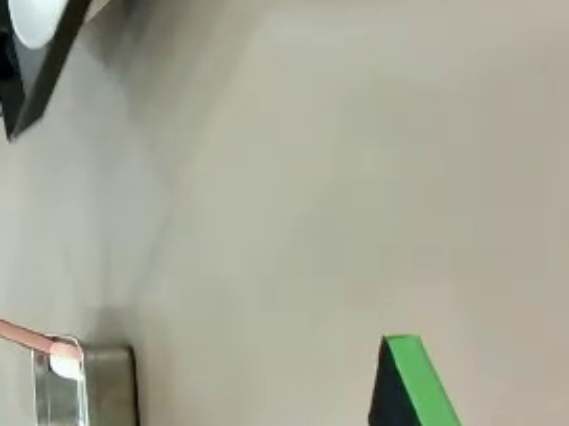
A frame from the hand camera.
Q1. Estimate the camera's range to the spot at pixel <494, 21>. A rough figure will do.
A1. 0.36 m

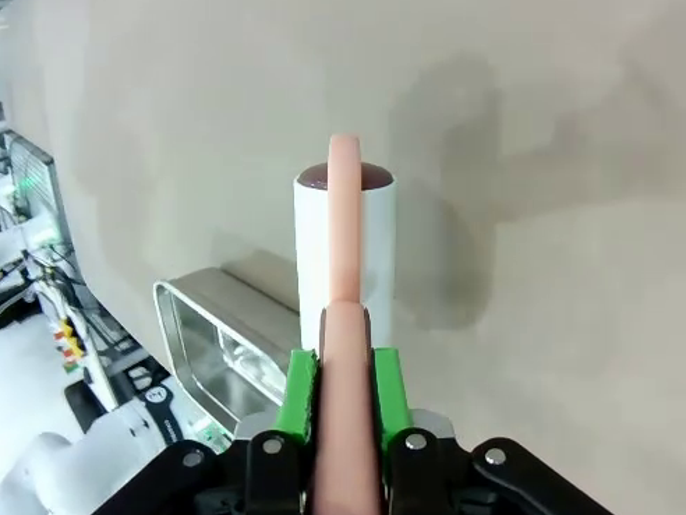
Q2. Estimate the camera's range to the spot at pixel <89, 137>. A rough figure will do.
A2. 0.57 m

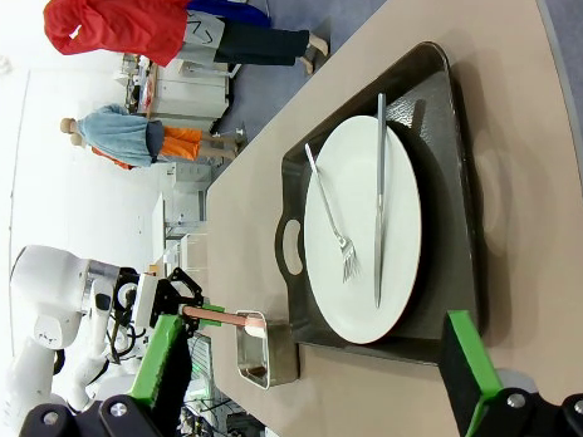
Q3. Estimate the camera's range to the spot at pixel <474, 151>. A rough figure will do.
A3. 0.37 m

